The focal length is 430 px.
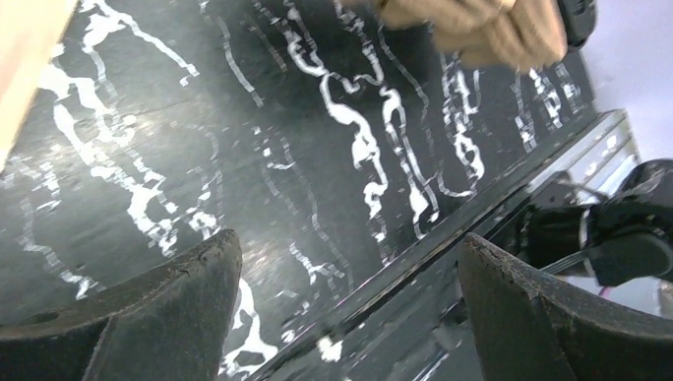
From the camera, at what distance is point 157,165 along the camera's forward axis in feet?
0.707

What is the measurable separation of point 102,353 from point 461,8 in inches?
7.65

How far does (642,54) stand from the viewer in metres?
0.497

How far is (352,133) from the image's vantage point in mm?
289

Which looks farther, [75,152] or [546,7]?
[546,7]

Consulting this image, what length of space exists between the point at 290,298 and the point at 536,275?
171 millimetres

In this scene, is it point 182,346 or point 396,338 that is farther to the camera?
point 396,338

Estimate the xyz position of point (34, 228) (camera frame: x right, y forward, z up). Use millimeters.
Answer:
(-128, 185, -16)

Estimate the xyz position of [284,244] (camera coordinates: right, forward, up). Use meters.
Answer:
(-0.030, 0.250, -0.032)

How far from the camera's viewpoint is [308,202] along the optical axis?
26.2 cm

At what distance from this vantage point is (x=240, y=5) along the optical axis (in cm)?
25.2

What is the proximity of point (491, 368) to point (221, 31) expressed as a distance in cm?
21.9

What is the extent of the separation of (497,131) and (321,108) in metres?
0.192

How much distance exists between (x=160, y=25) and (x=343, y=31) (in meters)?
0.122

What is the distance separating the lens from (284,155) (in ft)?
0.844

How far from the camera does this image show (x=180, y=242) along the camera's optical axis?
217 millimetres

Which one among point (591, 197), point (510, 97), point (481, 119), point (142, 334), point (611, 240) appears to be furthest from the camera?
point (591, 197)

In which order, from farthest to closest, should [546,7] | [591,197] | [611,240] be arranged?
[591,197], [611,240], [546,7]

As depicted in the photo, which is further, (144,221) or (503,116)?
(503,116)

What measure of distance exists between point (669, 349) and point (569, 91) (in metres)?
0.505

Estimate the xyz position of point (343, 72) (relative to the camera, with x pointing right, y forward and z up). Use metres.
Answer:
(0.005, 0.290, 0.080)

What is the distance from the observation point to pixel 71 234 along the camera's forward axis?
191 mm

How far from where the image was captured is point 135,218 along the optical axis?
207mm
